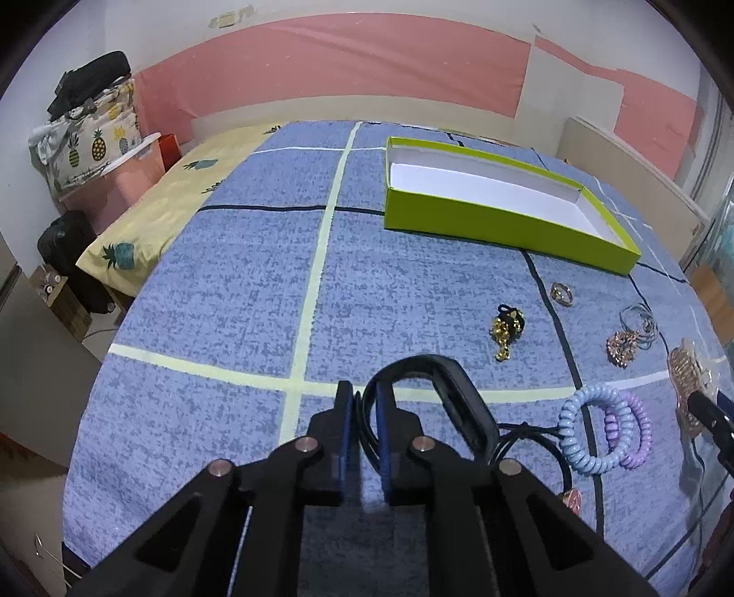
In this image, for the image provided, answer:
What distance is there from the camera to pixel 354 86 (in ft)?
3.32

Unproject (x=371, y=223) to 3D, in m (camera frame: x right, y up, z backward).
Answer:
(0.007, 0.072, -0.213)

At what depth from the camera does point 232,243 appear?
0.636ft

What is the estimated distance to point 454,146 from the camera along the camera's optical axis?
27.6 centimetres

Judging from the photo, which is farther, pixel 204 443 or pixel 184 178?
pixel 184 178

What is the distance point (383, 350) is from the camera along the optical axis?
0.14 meters

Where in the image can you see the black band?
(452, 391)

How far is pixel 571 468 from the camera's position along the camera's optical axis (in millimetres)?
100

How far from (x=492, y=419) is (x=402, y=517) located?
0.187 ft

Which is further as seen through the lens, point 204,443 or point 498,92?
point 498,92

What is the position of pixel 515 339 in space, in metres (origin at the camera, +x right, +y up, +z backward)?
(0.091, -0.014, -0.151)

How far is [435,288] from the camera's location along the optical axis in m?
0.17

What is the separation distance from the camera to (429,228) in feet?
0.67

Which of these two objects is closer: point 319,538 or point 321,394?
point 319,538

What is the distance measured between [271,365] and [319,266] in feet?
0.24

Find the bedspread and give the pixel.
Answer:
(230,276)

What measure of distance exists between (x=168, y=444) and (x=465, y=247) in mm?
230

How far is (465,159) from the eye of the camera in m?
0.28
